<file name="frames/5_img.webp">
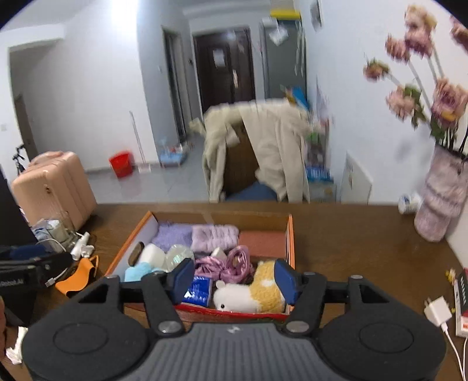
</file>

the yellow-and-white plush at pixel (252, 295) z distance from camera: 0.314 meters.
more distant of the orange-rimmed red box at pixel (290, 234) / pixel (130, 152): Pixel (130, 152).
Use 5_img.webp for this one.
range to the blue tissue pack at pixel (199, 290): 0.342 meters.
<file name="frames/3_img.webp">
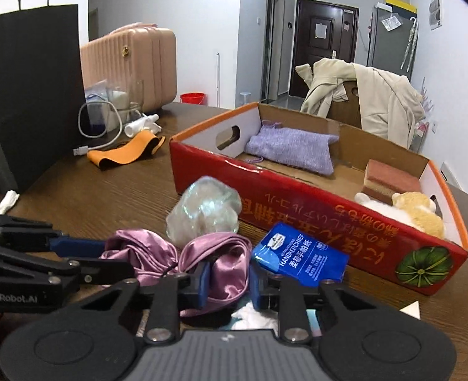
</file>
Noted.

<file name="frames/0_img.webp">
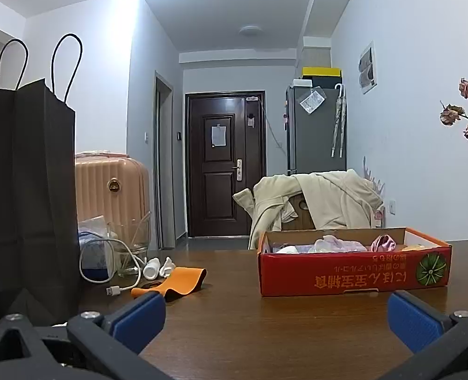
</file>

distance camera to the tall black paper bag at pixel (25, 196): 0.386 meters.
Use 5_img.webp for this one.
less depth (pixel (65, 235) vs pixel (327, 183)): Pixel (65, 235).
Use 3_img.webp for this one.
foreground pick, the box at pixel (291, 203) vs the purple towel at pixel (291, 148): The box.
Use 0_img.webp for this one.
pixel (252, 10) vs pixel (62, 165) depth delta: 2.955 meters.
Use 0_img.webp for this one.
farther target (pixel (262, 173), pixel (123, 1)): Pixel (262, 173).
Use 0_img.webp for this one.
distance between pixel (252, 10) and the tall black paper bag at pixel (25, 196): 3.664 meters.
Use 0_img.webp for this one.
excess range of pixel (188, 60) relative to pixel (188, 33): 0.721 meters.
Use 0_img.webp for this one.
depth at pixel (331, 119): 3.190 meters.
